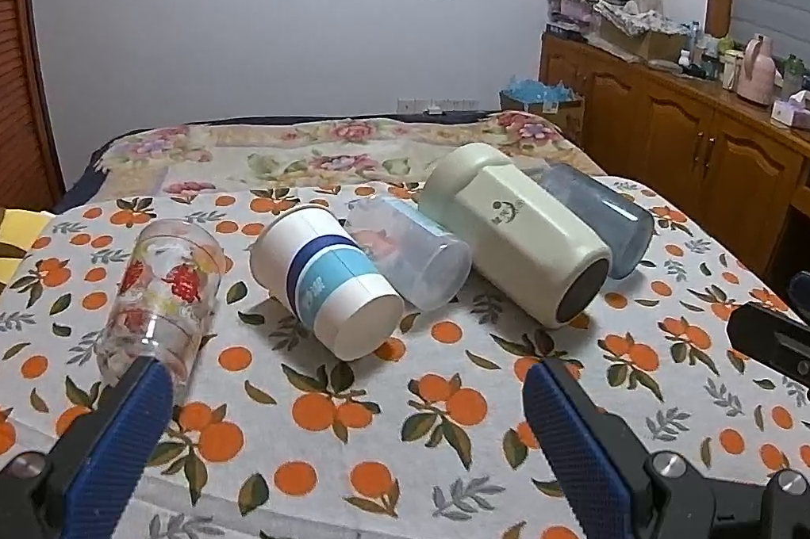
line length the paper cup at (303, 259) to the orange-print cloth at (324, 521): 0.149 meters
the paper cup at (303, 259) tip-to-tip length: 0.101 meters
width across the paper cup at (303, 259): 0.056 meters
distant one of the paper cup at (303, 259), the orange-print cloth: the paper cup
